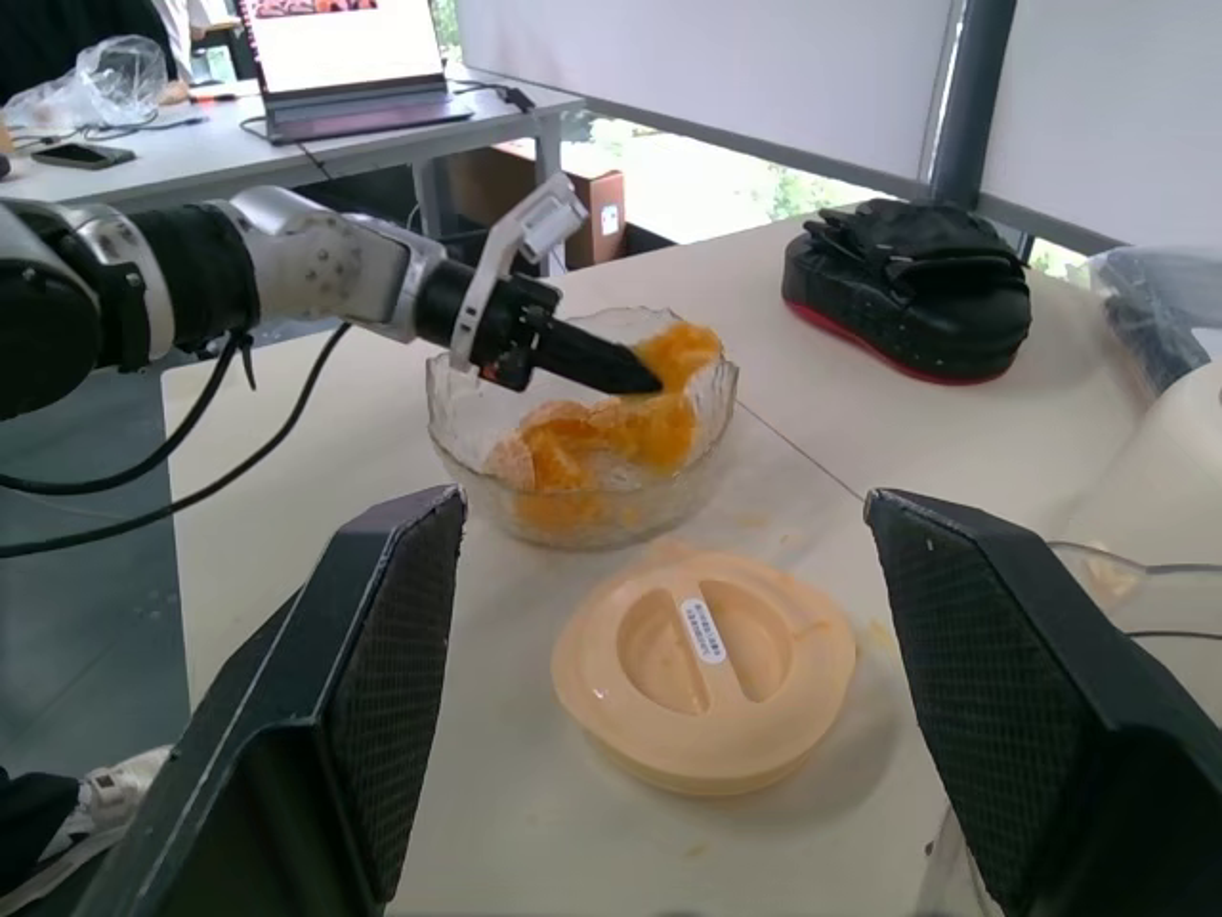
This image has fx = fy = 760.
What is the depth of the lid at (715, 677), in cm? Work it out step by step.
Actual size: about 12.3 cm
Edge pixels: (580, 609), (824, 732)
Size in pixels = sqrt((824 - 580)^2 + (732 - 609)^2) = 273 px
Depth = focal length * actual size / size in pixels = 760 * 12.3 / 273 = 34.2 cm
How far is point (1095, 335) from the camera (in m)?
0.615
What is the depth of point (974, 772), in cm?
7.5
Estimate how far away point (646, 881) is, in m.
0.283
